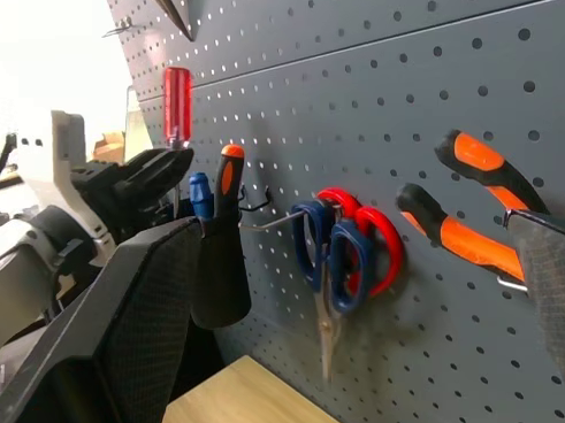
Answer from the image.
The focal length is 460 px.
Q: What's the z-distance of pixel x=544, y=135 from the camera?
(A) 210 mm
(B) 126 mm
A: A
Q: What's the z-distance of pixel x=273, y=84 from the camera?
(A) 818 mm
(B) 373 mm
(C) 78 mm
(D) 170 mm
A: B
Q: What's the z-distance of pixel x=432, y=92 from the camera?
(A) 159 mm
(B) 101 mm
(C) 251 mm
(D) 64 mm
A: C
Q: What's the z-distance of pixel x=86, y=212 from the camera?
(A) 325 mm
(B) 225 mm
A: A
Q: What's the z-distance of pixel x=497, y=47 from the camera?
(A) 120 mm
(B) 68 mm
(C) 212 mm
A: C
